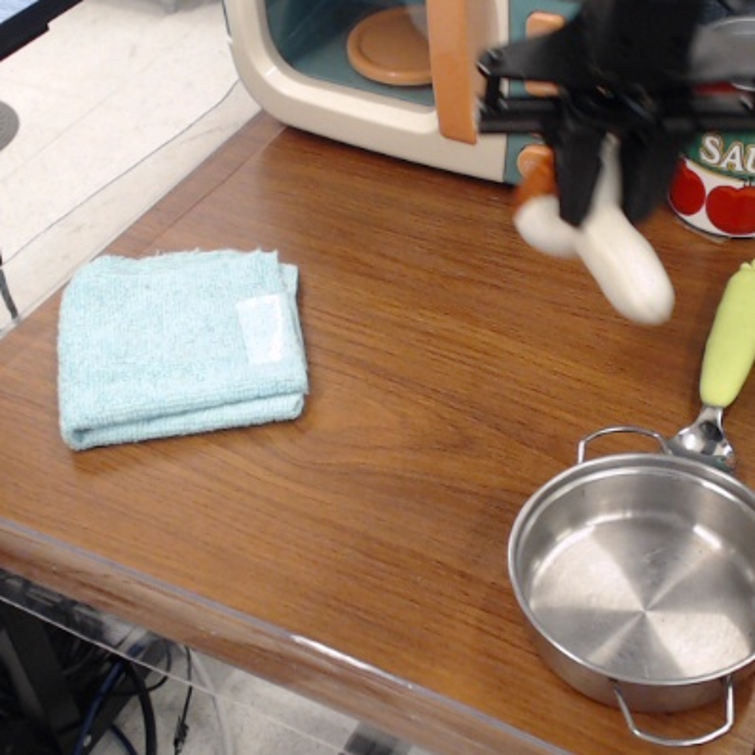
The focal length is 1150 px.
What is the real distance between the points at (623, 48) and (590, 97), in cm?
2.7
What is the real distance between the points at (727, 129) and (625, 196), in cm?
4.6
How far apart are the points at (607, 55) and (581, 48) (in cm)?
2.2
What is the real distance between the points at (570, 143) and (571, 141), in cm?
0.1
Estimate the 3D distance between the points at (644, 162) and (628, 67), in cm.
4.3
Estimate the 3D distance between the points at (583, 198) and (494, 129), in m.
0.042
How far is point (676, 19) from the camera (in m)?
0.349
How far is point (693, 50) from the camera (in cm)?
38.2
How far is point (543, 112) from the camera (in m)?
0.386
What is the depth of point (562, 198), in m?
0.410
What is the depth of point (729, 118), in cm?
39.4
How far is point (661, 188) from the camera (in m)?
0.408
